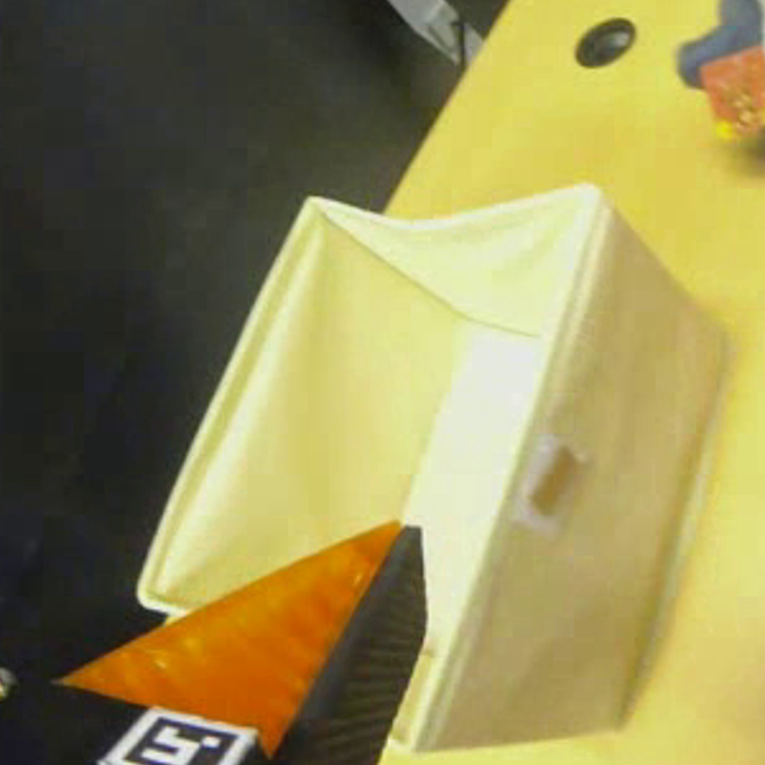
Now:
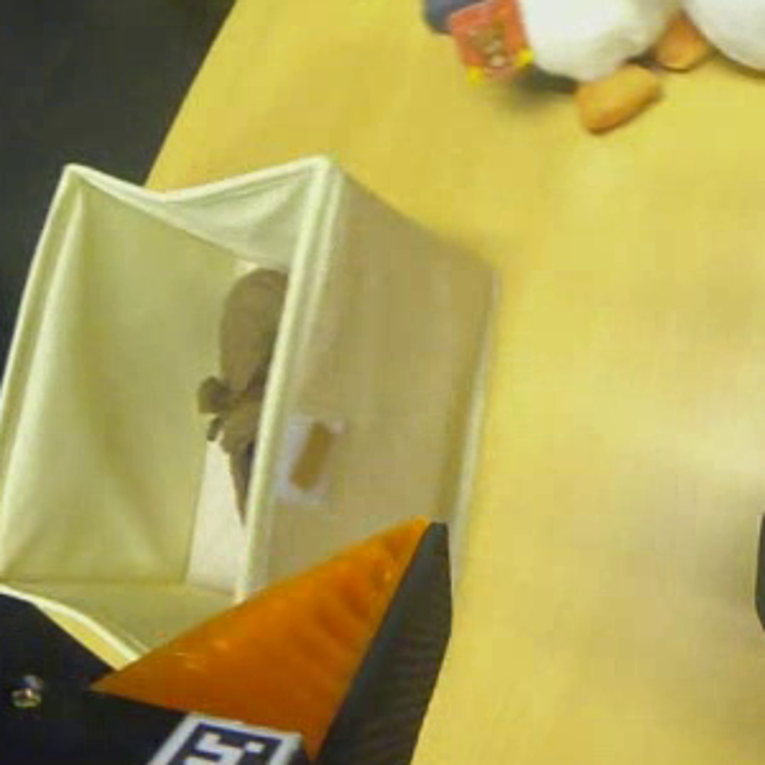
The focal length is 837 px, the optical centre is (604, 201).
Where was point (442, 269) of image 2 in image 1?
[688, 319]
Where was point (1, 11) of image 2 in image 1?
[217, 80]
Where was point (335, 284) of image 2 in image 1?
[596, 309]
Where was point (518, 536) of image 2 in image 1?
[738, 585]
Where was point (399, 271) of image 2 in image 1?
[651, 311]
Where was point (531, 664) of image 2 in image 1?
[739, 732]
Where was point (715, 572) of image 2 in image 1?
out of view
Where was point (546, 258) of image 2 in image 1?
out of view
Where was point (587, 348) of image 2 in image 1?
out of view
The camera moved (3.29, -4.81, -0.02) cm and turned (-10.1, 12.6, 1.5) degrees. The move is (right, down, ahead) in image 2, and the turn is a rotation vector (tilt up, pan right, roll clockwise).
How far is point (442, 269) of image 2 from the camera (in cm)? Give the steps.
Same point in image 1: (688, 319)
Lens distortion: too large to triangulate
Depth ≈ 41.2 cm
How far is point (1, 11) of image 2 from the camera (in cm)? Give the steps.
Same point in image 1: (217, 80)
Lens distortion: too large to triangulate
Depth ≈ 71.9 cm
